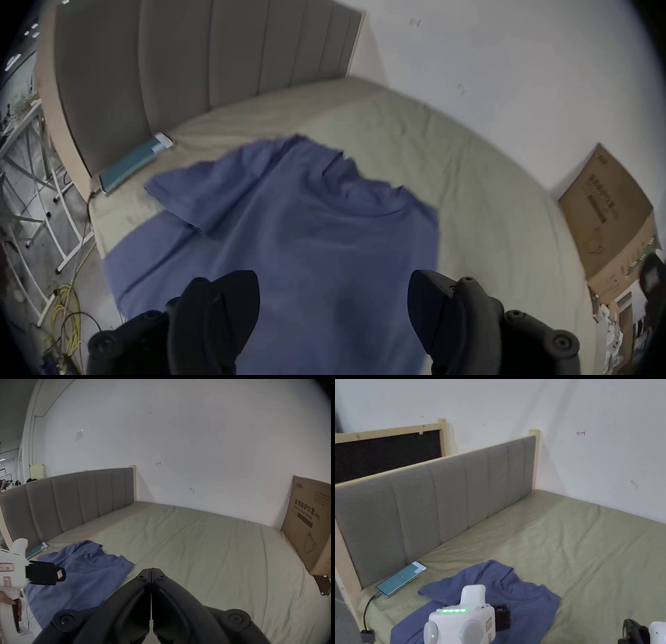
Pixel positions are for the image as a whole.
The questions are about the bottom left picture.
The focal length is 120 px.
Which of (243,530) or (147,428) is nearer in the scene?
(243,530)

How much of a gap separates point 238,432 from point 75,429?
224.0 centimetres

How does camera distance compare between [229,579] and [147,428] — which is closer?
[229,579]

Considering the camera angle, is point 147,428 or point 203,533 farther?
point 147,428

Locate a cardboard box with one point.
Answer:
(319, 529)

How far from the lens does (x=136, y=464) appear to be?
1.171 m

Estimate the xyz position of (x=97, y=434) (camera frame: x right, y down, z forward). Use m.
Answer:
(-0.852, -1.034, 1.218)

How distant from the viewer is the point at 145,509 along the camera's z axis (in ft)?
3.283

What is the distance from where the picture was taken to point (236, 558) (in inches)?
18.25

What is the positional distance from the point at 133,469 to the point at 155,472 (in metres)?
0.231

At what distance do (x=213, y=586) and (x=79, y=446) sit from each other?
222.0 cm

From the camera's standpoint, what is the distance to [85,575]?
31.9 centimetres

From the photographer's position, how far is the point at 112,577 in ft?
1.119

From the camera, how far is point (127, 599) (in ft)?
0.188

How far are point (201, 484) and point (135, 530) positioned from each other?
0.680 meters

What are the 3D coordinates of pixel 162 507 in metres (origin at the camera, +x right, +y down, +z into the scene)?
(-0.022, -0.034, 1.068)

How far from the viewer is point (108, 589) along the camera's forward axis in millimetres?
291

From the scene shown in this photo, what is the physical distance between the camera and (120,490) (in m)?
1.008
